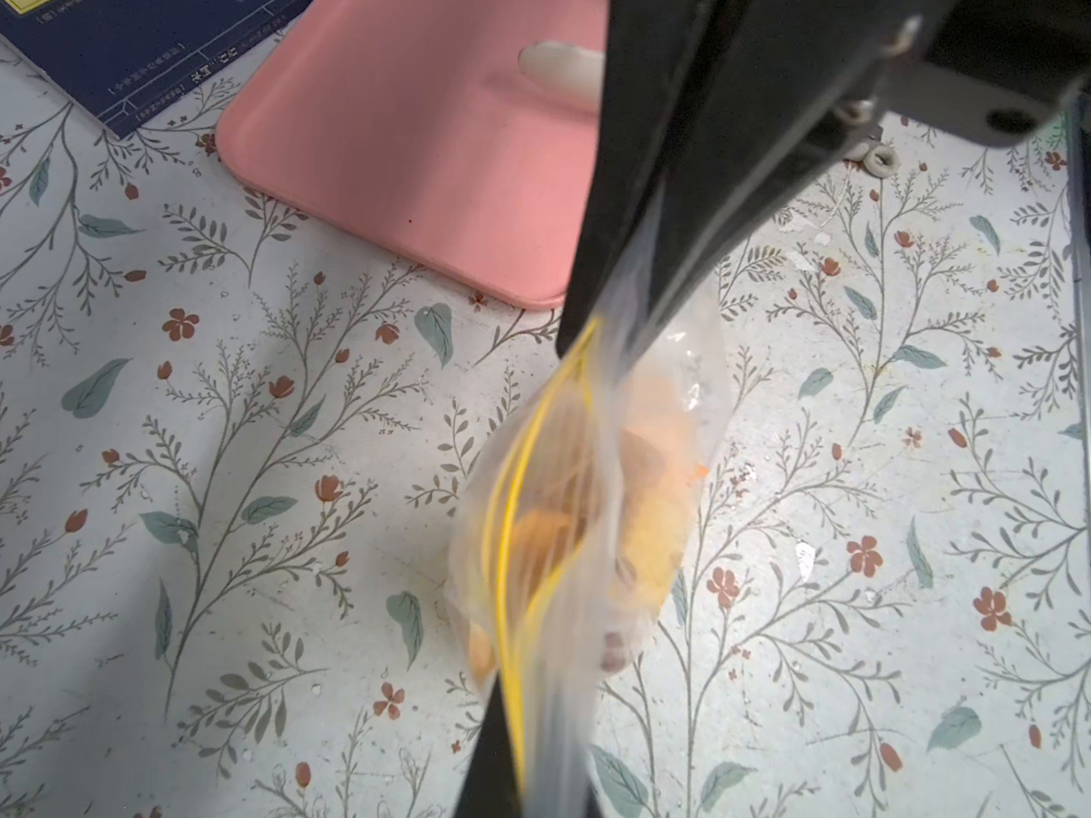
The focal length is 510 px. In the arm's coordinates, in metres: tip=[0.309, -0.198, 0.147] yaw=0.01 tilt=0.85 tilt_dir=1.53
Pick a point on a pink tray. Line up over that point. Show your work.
Pink tray: at (393, 125)
Where the gripper would land: (504, 644)
Offset right in the picture ≈ -0.068 m
Offset up in the picture ≈ 0.262 m
Picture right, in the arm's axes = (cos(yaw), sin(yaw)) = (cos(0.01), sin(0.01)) = (1.000, 0.010)
Picture up, in the arm's axes = (-sin(yaw), cos(yaw)) = (-0.010, 1.000)
Move = offset right × picture right + offset up × picture up = -0.068 × (1.000, 0.010) + 0.262 × (-0.010, 1.000) = (-0.071, 0.261) m
Target = tip + move = (0.309, -0.198) + (-0.071, 0.261) = (0.238, 0.063) m
Length of the move = √((-0.071)² + 0.261²) = 0.270 m
Lined up before moving (within 0.02 m)? 0.270 ≥ 0.02, so no
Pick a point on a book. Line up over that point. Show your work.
Book: at (130, 18)
Where the gripper would land: (504, 644)
Offset right in the picture ≈ -0.223 m
Offset up in the picture ≈ 0.315 m
Picture right, in the arm's axes = (cos(yaw), sin(yaw)) = (cos(0.01), sin(0.01)) = (1.000, 0.010)
Picture up, in the arm's axes = (-sin(yaw), cos(yaw)) = (-0.010, 1.000)
Move = offset right × picture right + offset up × picture up = -0.223 × (1.000, 0.010) + 0.315 × (-0.010, 1.000) = (-0.226, 0.313) m
Target = tip + move = (0.309, -0.198) + (-0.226, 0.313) = (0.083, 0.115) m
Length of the move = √((-0.226)² + 0.313²) = 0.386 m
Lined up before moving (within 0.02 m)? 0.386 ≥ 0.02, so no
